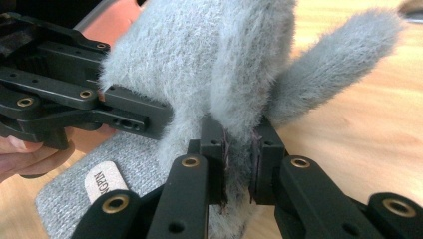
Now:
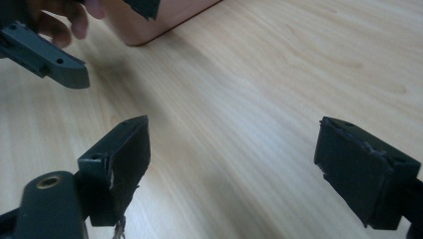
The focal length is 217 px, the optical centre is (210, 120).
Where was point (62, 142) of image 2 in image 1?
out of view
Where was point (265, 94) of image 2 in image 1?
hidden
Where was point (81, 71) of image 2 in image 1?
moved
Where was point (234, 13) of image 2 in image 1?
hidden
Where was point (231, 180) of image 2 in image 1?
out of view
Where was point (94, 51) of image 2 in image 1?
hidden
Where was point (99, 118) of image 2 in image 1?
out of view
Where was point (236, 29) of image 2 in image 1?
hidden
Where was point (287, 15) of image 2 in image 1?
hidden
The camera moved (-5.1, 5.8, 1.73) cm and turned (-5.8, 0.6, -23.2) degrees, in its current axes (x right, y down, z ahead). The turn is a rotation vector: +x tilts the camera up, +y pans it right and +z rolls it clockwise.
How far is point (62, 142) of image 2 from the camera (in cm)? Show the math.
Match in image 1: out of view, so can't triangulate
Depth ≈ 20.9 cm
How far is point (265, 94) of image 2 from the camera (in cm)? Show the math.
Match in image 1: hidden, so can't triangulate
Depth ≈ 20.9 cm
